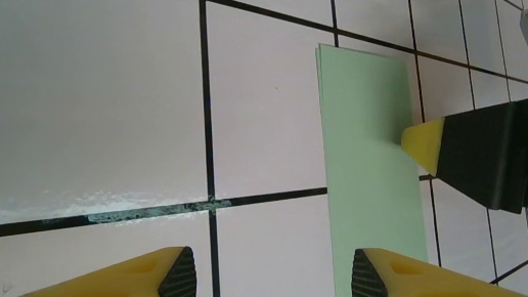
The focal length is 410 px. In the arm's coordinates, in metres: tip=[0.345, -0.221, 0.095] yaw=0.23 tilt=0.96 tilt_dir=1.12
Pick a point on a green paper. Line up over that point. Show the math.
Green paper: at (374, 187)
Where the gripper would land: (124, 244)
Error right in the picture ≈ 0.163 m
Error up in the picture ≈ 0.029 m
Picture right, in the arm's axes = (cos(yaw), sin(yaw)) = (cos(0.23), sin(0.23)) = (0.974, 0.228)
Picture up, in the arm's axes = (-sin(yaw), cos(yaw)) = (-0.228, 0.974)
Move = error right × picture right + error up × picture up = 0.163 × (0.974, 0.228) + 0.029 × (-0.228, 0.974) = (0.152, 0.065) m
New position = tip + move = (0.345, -0.221) + (0.152, 0.065) = (0.497, -0.156) m
Length of the move = √(0.152² + 0.065²) = 0.165 m
Lined up before moving (within 0.02 m)? 0.165 ≥ 0.02, so no
